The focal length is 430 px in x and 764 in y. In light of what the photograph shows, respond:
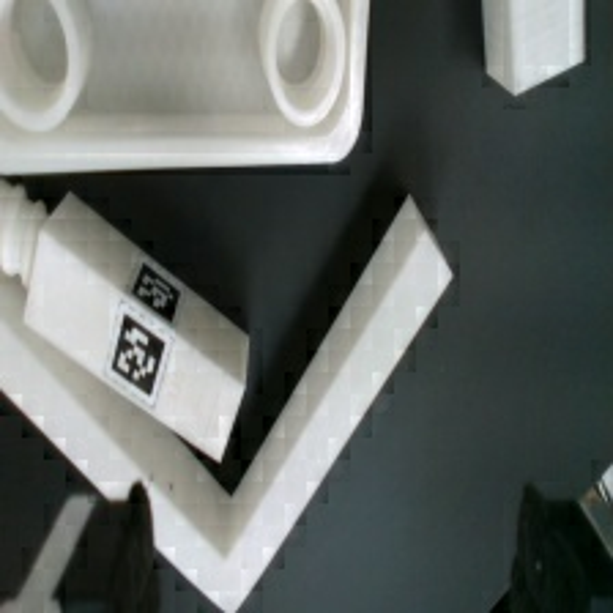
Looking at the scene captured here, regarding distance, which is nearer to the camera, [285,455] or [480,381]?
[285,455]

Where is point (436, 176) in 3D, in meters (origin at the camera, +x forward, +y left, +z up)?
(0.227, -0.066, 0.037)

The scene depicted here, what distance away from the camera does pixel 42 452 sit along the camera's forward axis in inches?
10.04

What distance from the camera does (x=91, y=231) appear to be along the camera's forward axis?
213mm

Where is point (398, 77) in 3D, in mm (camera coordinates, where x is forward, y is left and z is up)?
(213, -43, 62)

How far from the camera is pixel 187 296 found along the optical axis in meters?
0.23

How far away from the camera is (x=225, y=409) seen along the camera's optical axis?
21.9 cm

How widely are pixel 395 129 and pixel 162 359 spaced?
13.3 cm

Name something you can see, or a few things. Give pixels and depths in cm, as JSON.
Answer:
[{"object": "white angled bar", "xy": [357, 357], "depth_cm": 21.6}]

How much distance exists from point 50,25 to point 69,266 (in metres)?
0.06

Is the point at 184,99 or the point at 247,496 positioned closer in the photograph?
the point at 184,99

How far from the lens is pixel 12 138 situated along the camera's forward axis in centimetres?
16.5

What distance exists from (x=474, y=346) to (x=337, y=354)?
86 mm

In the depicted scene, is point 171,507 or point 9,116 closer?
point 9,116

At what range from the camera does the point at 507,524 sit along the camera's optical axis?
290 millimetres

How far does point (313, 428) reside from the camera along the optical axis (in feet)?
0.74

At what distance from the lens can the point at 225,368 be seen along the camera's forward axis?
0.711ft

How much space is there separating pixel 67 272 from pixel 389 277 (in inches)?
5.96
